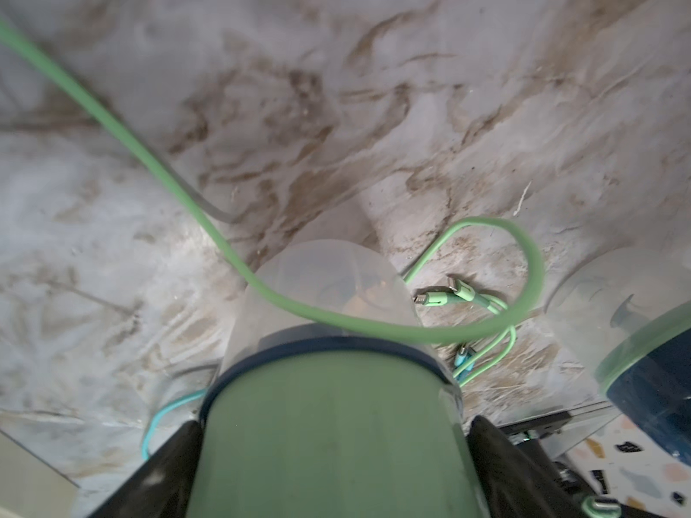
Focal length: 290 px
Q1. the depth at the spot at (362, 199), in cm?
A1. 13.0 centimetres

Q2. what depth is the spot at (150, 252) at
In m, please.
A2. 0.116 metres

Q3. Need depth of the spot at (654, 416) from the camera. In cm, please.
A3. 16.3 centimetres

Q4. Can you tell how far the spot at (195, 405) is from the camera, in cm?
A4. 18.4 centimetres

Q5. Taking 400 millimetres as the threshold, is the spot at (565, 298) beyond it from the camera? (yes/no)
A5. No

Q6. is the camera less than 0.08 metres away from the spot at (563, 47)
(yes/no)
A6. No

